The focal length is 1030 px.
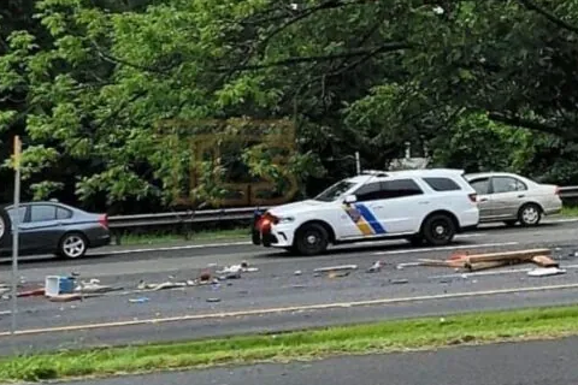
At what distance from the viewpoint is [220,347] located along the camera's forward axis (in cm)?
1035

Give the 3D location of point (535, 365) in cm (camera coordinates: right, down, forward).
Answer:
(176, 123, 753)

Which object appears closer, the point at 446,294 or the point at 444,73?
the point at 444,73

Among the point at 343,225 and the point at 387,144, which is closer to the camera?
the point at 387,144

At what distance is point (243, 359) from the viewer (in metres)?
8.32

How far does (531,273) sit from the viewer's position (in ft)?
55.1

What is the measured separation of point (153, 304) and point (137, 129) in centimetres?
556

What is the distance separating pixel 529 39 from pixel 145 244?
18.6m

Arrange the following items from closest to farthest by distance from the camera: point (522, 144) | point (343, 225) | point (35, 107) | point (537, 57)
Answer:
point (537, 57) → point (35, 107) → point (522, 144) → point (343, 225)

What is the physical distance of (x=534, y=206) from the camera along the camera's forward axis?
27.7 m

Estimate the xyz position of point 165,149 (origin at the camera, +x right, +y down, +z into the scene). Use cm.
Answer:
(-121, -42, 1002)

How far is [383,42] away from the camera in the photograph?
10234mm

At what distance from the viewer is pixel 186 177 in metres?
10.3

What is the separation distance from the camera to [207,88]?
9883 millimetres

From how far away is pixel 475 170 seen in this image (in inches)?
1281

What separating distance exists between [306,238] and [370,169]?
350 cm

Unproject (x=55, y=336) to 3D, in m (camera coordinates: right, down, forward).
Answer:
(-2.82, 1.74, 12.39)

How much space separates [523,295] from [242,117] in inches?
229

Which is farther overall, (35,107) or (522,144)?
(522,144)

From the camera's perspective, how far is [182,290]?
55.0 ft

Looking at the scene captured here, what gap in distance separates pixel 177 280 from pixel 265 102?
8429 mm

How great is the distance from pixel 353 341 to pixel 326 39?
3.08m

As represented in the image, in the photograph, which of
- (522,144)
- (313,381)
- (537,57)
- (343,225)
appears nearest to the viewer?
(313,381)
